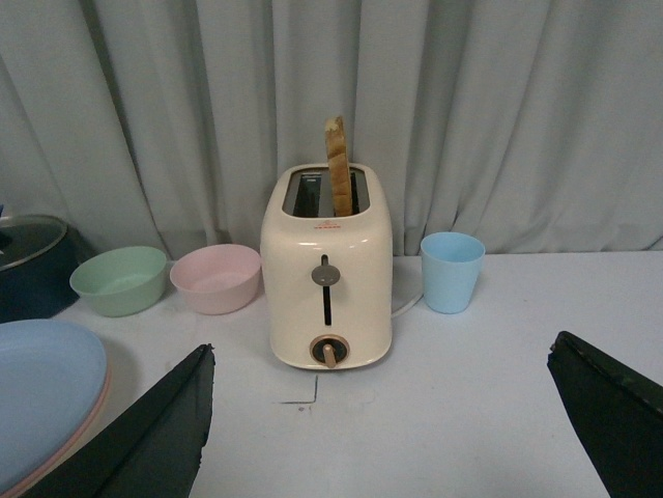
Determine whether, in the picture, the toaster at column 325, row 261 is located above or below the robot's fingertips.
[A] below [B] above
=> B
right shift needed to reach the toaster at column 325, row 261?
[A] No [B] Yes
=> A
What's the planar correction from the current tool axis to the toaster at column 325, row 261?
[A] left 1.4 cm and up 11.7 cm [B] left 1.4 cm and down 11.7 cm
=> B
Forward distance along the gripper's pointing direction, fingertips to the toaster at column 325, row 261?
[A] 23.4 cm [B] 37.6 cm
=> A
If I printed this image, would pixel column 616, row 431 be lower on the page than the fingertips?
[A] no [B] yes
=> B
